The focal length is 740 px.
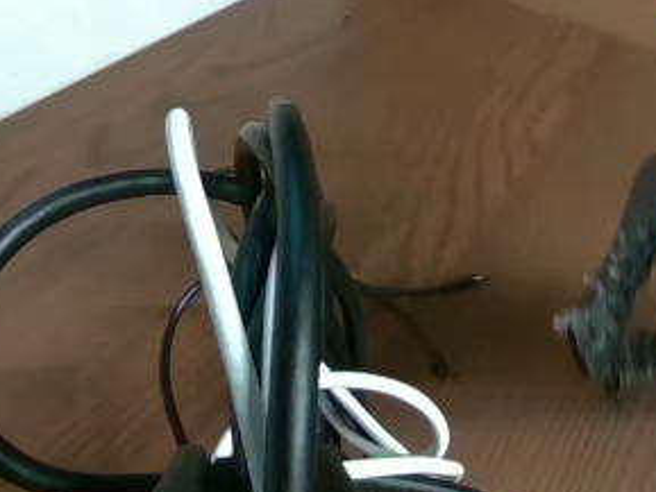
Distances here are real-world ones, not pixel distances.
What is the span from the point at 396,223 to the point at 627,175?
0.232 metres

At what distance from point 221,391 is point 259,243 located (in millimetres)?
331

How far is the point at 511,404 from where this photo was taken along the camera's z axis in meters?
0.449

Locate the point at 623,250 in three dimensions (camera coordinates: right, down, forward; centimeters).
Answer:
(7.7, 0.1, 20.3)

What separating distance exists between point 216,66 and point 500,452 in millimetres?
429

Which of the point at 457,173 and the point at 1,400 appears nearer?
the point at 1,400

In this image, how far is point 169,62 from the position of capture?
0.671m

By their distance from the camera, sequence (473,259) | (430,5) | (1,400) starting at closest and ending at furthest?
(1,400) → (473,259) → (430,5)

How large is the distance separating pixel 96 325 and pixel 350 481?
0.380 meters

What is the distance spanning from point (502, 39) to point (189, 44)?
345mm

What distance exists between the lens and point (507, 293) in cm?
51.8

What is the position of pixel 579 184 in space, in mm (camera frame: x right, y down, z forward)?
(207, -51, 633)

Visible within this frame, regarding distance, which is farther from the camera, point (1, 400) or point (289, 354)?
point (1, 400)

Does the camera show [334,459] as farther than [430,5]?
No

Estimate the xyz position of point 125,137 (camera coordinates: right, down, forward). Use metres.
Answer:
(-0.163, -0.087, 0.578)

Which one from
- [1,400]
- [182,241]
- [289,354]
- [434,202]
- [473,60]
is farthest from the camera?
[473,60]

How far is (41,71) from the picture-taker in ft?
1.908

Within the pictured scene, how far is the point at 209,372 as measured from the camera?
0.425 metres

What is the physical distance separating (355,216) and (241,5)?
0.349m

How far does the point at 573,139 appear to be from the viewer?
68.5 centimetres

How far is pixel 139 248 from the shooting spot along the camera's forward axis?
19.30 inches

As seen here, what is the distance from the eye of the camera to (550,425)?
442 millimetres

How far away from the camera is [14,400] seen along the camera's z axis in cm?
38.8
